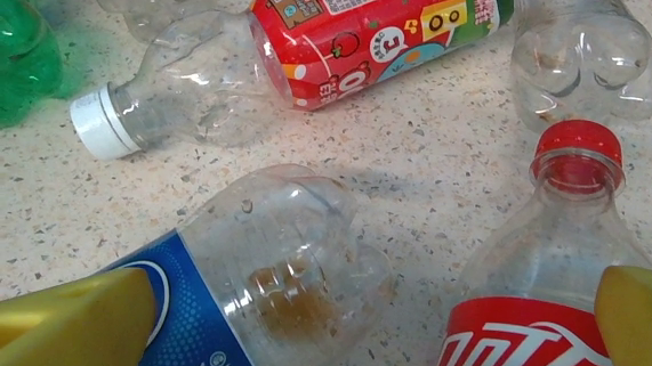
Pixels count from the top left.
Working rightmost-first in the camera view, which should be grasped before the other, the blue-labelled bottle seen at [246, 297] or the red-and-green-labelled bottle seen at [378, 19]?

the red-and-green-labelled bottle

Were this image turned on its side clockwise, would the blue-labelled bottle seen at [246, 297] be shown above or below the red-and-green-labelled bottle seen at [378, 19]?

above

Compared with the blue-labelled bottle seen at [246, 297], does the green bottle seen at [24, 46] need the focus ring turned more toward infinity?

yes

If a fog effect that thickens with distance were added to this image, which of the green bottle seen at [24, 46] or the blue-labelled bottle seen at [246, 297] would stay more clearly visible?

the blue-labelled bottle

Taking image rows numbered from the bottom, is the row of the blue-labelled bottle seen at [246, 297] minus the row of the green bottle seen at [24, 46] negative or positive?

negative

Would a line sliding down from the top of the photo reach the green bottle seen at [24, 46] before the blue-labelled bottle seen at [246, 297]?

yes

